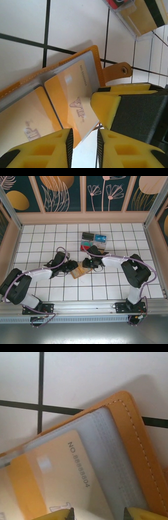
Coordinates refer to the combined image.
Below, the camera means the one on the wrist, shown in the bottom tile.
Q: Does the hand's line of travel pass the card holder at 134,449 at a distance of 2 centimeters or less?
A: no
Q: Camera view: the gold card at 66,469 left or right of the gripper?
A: left
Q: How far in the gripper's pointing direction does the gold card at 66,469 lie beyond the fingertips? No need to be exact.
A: 2 centimeters
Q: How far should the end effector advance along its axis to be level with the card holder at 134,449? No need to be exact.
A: 1 centimeter
